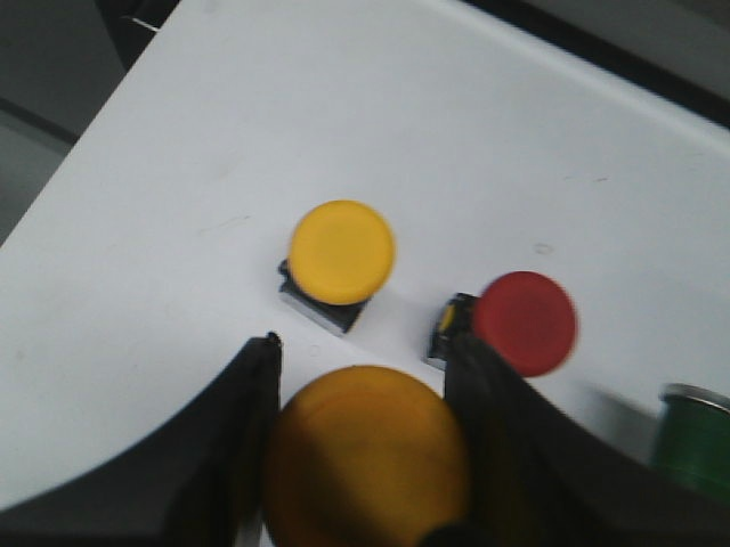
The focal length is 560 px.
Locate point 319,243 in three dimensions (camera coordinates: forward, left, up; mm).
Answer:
(194, 16, 2)

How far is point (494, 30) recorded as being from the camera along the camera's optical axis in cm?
32.2

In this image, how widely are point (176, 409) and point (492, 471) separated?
0.18 m

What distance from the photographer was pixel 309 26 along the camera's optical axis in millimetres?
307

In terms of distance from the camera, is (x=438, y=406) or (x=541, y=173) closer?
(x=438, y=406)

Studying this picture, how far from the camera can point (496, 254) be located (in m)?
0.28

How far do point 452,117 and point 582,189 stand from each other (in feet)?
0.26

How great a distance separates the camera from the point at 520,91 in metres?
0.31

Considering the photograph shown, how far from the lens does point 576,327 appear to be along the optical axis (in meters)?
0.20

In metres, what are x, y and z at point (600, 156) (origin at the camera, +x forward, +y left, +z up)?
(0.307, -0.128, 0.050)

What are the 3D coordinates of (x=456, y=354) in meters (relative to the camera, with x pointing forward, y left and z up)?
(0.122, -0.020, -0.023)

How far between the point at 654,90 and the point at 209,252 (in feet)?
0.87

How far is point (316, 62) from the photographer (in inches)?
11.87

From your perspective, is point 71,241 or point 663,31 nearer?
point 71,241

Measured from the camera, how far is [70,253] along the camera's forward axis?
0.839 feet

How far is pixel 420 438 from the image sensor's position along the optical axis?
0.10 meters

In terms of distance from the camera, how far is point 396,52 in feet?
1.02

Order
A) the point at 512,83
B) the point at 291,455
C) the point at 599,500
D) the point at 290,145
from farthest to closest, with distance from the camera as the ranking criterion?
the point at 512,83 > the point at 290,145 > the point at 291,455 > the point at 599,500

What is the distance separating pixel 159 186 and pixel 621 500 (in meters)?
0.25

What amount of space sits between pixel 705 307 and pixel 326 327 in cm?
19.5

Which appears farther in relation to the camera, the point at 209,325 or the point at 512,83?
the point at 512,83

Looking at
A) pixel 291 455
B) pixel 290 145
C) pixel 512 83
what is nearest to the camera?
pixel 291 455

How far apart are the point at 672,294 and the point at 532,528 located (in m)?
0.25
